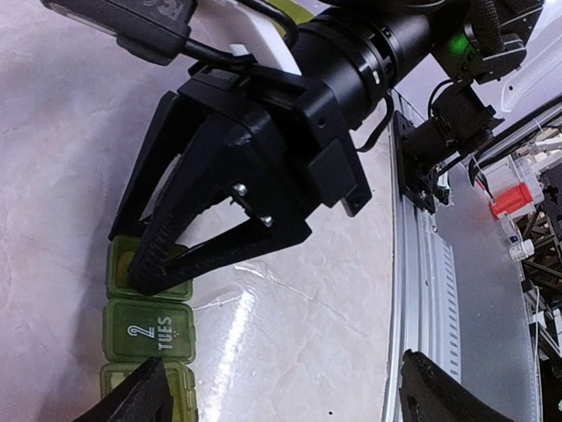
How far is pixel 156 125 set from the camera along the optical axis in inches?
5.45

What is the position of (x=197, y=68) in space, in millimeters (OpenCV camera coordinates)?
(-43, -74, 152)

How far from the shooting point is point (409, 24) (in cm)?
13.7

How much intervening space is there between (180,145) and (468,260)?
0.443 m

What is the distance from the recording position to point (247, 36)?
0.105m

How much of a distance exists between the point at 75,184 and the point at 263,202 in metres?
0.114

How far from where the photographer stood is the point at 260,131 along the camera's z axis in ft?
0.324

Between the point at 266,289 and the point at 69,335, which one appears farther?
the point at 266,289

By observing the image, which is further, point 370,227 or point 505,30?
point 370,227

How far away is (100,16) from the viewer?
73 mm

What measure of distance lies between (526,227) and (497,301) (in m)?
3.445

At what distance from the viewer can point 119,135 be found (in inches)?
7.31

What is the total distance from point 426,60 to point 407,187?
349 millimetres

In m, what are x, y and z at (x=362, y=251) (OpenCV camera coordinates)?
(0.072, 0.036, 0.278)

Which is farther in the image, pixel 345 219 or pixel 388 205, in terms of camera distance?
pixel 388 205

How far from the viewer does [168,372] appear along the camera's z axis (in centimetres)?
12.0

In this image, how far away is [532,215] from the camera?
9.684 feet
